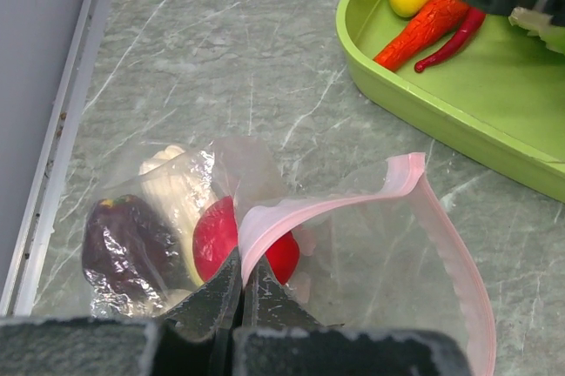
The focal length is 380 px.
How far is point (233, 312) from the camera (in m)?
0.09
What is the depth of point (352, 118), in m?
0.39
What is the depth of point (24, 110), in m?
0.42
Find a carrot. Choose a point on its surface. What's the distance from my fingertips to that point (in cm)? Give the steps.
Where the fingertips would meet: at (250, 255), depth ≈ 14.9 cm
Carrot: at (434, 22), depth ≈ 38.1 cm
Ahead = object depth − fingertip depth = 38.1 − 14.9 = 23.2 cm
Right of the fingertips ≈ 17.8 cm
Down from the fingertips ≈ -21.1 cm
Distance = √(ahead² + right² + down²) = √(23.2² + 17.8² + (-21.1)²) = 36.1 cm
